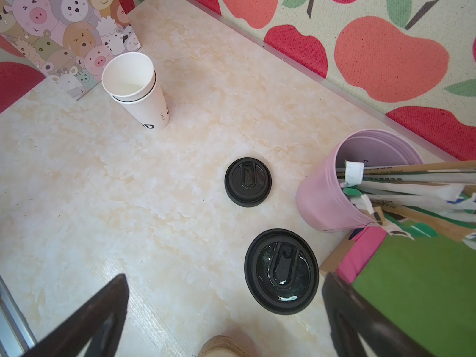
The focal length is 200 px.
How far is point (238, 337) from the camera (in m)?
0.32
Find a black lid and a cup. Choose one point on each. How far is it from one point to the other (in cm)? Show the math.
Black lid: pixel (280, 265), depth ≈ 23.5 cm
Cup: pixel (129, 81), depth ≈ 36.0 cm
Difference in the image plane ≈ 34.8 cm
Depth difference = 36.0 − 23.5 = 12.5 cm
Straight-line distance = √(difference in the image plane² + depth difference²) = √(34.8² + 12.5²) = 37.0 cm
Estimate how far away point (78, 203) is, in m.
0.40
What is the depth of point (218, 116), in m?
0.45
